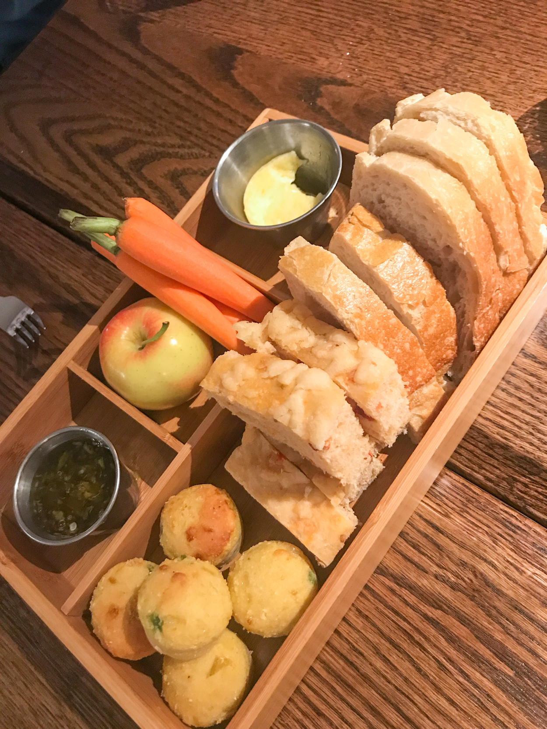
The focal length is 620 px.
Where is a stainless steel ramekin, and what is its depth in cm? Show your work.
Location: (29, 476)
Opposite edges: (30, 537), (83, 428)
Size in the image = √((83 − 30)² + (537 − 428)²) = 121 px
Real size ≈ 7.0 cm
Distance = focal length × real size ÷ size in the image = 620 × 7.0 ÷ 121 = 35.9 cm
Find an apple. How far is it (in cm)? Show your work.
Location: (154, 356)
Opposite edges: (106, 326), (199, 382)
Size in the image = √((199 − 106)² + (382 − 326)²) = 109 px
Real size ≈ 6.6 cm
Distance = focal length × real size ÷ size in the image = 620 × 6.6 ÷ 109 = 37.5 cm
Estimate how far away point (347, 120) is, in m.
0.428
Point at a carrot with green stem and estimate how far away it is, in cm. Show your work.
Location: (178, 261)
Opposite edges: (76, 217), (271, 308)
Size in the image = √((271 − 76)² + (308 − 217)²) = 215 px
Real size ≈ 13.1 cm
Distance = focal length × real size ÷ size in the image = 620 × 13.1 ÷ 215 = 37.8 cm
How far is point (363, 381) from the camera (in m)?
0.291
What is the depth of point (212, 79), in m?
0.473
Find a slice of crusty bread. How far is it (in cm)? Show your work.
Location: (437, 237)
Opposite edges: (385, 154), (492, 331)
Size in the image = √((492 − 385)² + (331 − 154)²) = 207 px
Real size ≈ 10.6 cm
Distance = focal length × real size ÷ size in the image = 620 × 10.6 ÷ 207 = 31.7 cm
